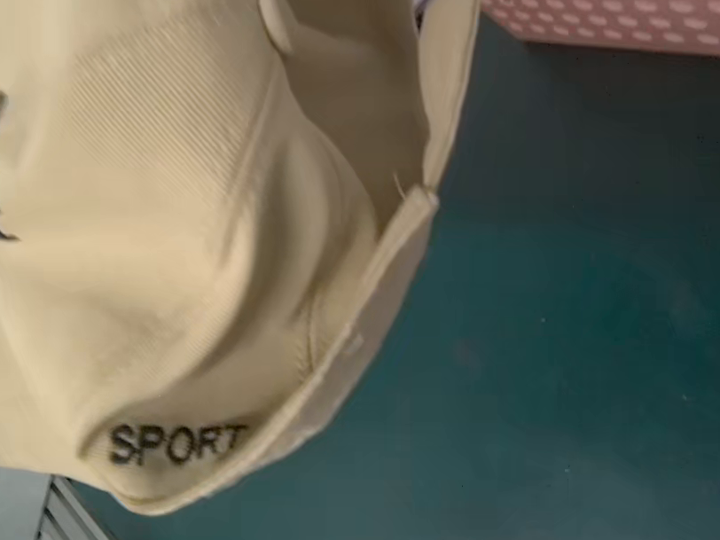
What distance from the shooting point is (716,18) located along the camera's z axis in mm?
276

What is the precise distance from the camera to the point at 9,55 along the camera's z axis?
161 mm

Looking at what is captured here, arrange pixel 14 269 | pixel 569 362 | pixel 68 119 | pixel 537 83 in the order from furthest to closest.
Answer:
pixel 537 83 → pixel 569 362 → pixel 14 269 → pixel 68 119

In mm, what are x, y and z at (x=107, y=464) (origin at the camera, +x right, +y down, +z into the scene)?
(-72, 51, 159)

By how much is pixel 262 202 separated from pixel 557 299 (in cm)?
22.8

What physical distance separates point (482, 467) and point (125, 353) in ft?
0.760

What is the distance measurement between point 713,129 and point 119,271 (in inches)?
10.95

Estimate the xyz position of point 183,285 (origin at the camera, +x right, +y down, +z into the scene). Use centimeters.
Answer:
(-4.6, 0.4, 14.8)

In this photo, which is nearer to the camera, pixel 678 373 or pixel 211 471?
pixel 211 471

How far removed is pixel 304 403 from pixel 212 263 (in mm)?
41

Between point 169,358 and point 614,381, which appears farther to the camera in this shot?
point 614,381

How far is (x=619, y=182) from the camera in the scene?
0.326 metres

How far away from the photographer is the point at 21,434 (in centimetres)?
19.0

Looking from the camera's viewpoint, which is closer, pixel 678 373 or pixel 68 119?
pixel 68 119

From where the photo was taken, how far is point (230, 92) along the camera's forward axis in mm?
142

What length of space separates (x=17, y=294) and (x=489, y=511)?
10.02 inches

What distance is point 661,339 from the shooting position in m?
0.293

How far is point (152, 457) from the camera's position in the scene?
16.1 cm

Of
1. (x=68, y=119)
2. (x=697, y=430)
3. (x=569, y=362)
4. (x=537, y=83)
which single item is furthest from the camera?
(x=537, y=83)

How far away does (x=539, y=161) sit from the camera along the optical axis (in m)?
0.360

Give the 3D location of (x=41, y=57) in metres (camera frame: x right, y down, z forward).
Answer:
(-0.086, -0.053, 0.152)

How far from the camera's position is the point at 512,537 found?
1.018ft

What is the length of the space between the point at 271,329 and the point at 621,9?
0.239m
